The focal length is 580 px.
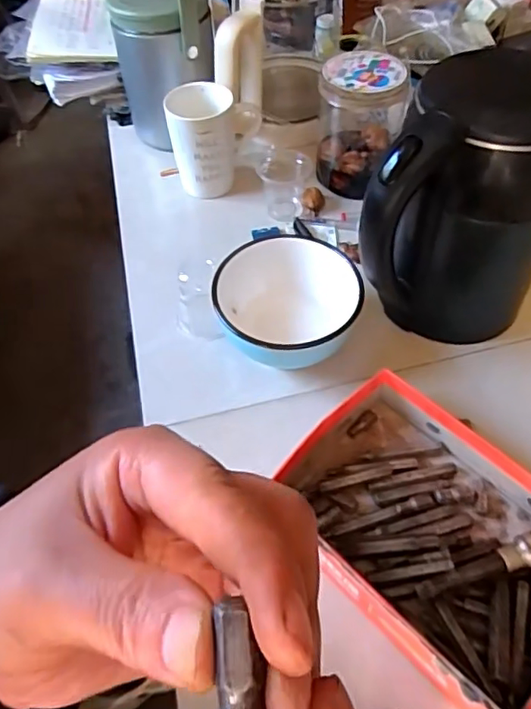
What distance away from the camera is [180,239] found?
68.2 cm

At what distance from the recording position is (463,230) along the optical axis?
1.642 ft

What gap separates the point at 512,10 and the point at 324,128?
42.4 centimetres

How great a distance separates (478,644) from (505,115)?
37.0cm

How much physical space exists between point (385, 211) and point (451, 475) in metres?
0.22

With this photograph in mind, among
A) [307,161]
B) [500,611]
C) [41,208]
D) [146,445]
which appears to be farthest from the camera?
[41,208]

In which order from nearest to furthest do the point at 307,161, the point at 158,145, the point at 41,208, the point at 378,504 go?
the point at 378,504 → the point at 307,161 → the point at 158,145 → the point at 41,208

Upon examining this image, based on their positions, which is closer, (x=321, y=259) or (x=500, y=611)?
(x=500, y=611)

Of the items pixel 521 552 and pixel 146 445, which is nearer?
pixel 146 445

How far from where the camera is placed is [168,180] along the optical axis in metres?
0.75

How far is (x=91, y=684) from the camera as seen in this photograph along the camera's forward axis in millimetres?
196

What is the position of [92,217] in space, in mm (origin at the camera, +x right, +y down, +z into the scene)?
(-396, -317, 1265)

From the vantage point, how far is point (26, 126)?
1.52 metres

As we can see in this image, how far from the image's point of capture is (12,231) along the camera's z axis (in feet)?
4.09

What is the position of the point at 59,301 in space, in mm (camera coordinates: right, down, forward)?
(-445, -121, 1222)

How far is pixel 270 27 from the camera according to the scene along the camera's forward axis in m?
0.88

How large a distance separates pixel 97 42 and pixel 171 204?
11.97 inches

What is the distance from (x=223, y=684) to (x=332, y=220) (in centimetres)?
60.1

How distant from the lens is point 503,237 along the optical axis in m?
0.50

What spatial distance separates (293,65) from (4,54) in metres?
0.45

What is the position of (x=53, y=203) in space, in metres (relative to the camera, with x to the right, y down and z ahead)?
(-0.489, -0.351, 1.268)

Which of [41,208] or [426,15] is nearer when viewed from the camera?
[426,15]

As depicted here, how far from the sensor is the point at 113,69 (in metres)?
0.80
